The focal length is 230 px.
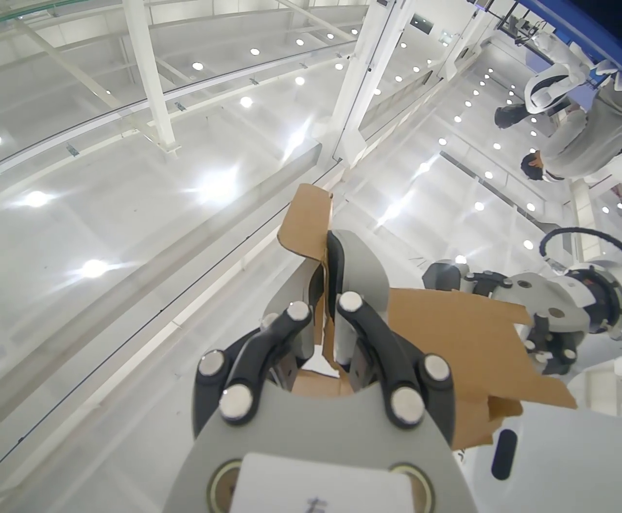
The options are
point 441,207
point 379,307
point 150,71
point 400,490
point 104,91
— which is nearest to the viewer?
point 400,490

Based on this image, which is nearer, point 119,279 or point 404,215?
point 119,279

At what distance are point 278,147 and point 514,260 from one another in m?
5.335

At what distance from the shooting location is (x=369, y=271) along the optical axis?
101 mm

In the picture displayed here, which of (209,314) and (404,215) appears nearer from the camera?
(209,314)

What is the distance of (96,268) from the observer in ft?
10.369

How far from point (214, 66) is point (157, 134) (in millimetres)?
2242

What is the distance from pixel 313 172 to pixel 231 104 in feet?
7.426

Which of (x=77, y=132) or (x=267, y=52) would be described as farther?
(x=267, y=52)

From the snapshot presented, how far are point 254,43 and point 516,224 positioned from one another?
23.319ft

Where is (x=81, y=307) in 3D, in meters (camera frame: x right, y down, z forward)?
(-3.471, 0.903, 3.109)

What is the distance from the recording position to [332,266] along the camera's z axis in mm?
111

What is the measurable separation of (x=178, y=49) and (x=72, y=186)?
3.310m

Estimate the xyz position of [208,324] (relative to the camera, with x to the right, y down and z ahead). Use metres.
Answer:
(-1.946, 1.408, 4.073)

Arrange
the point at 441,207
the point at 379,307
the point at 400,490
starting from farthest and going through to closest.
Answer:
1. the point at 441,207
2. the point at 379,307
3. the point at 400,490

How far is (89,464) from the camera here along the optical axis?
2.833 m

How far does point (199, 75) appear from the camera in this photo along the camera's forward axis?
4.439 metres

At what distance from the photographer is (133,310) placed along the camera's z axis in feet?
11.977

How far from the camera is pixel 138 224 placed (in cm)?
350.6

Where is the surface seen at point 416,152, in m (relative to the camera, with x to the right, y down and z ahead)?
(2.418, -2.288, 5.671)

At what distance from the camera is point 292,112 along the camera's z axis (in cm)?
526.1

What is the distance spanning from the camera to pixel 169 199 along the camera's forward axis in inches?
150.11

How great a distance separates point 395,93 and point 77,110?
6585 mm
